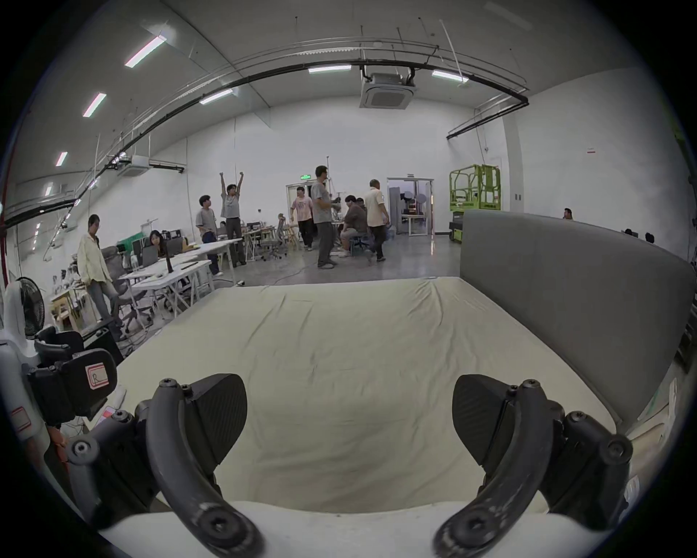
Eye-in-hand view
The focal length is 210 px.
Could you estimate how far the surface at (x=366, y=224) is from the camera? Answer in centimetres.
roughly 428.3 centimetres
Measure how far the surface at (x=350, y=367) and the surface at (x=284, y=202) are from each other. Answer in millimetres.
roughly 7193 millimetres
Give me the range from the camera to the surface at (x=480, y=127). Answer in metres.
roughly 5.617 metres
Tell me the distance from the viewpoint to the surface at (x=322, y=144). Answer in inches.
roughly 241.8 inches
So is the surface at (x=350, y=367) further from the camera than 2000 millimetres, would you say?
no
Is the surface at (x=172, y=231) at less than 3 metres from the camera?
no
